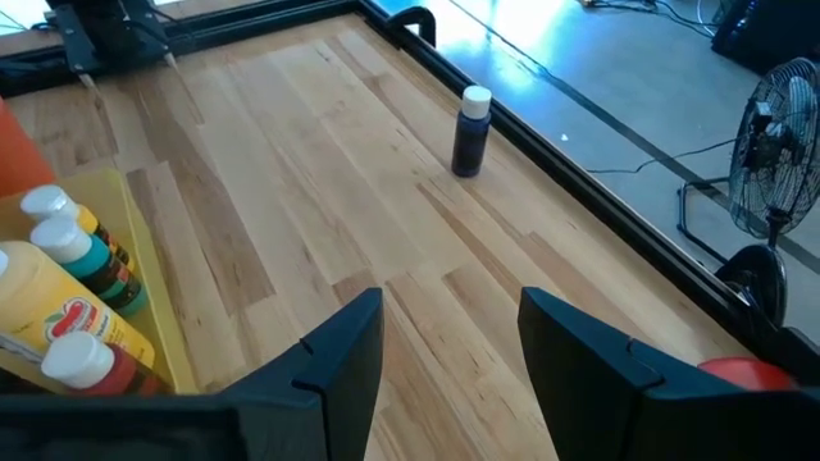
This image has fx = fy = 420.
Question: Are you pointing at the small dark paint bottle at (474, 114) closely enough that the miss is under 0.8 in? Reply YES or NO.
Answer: NO

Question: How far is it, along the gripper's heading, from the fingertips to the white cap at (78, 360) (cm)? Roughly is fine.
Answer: 9 cm

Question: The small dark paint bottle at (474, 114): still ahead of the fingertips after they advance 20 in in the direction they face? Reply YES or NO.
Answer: NO

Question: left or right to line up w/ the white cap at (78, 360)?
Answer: left

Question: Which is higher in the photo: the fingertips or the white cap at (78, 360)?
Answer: the fingertips

